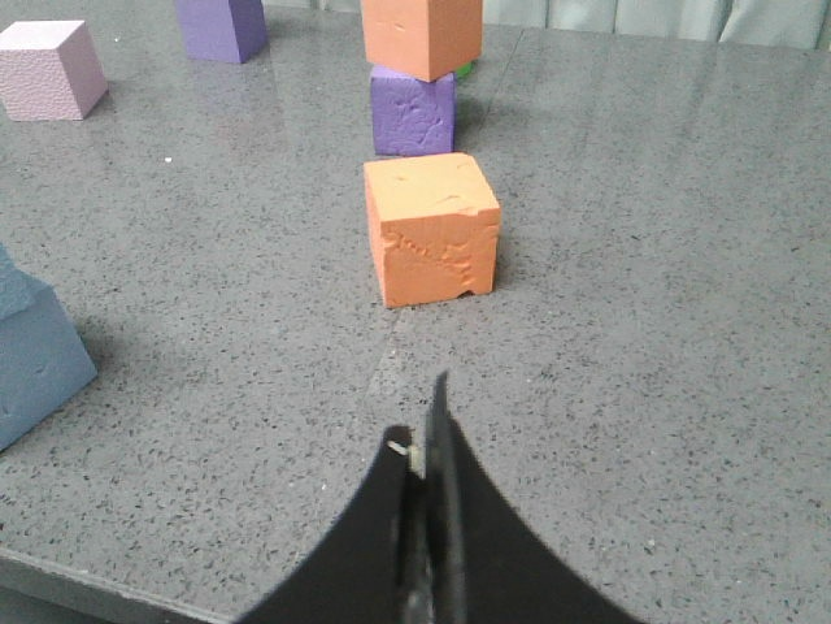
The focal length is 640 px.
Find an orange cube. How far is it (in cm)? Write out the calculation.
Position in the image: (422, 39)
Opposite edges: (365, 40), (481, 40)
Apparent size = 481 - 365 = 116 px
Real size ≈ 8.2 cm
Distance from the camera = focal length × real size / apparent size = 640 × 8.2 / 116 = 45.2 cm
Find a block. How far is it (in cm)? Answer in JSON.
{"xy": [434, 213], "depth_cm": 32.3}
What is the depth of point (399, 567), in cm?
7.2
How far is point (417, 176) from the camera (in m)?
0.349
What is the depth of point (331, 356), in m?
0.331
